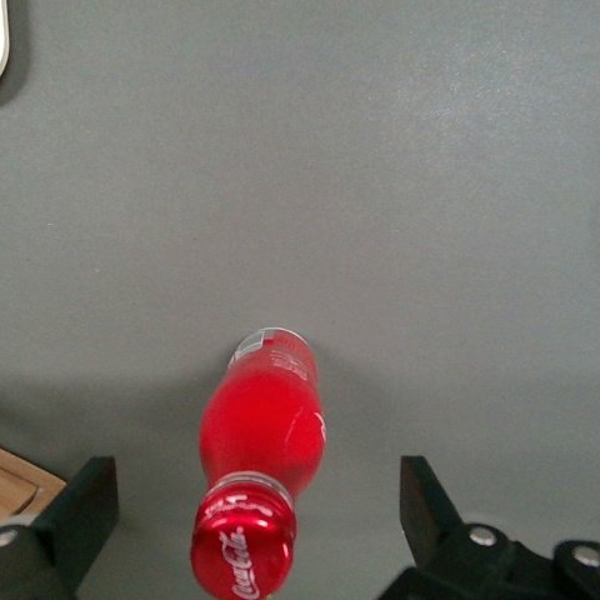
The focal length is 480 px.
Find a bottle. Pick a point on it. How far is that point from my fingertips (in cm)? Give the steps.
Where the fingertips would meet: at (253, 466), depth ≈ 15.5 cm
Bottle: at (261, 430), depth ≈ 16.1 cm
Forward = object depth − fingertip depth = 16.1 − 15.5 = 0.6 cm
Right of the fingertips ≈ 0.3 cm
Down from the fingertips ≈ -1.0 cm
Total distance = √(forward² + right² + down²) = √(0.6² + 0.3² + (-1.0)²) = 1.2 cm
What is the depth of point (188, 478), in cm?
32.0
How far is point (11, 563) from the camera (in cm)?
9.2
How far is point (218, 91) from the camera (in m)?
0.289
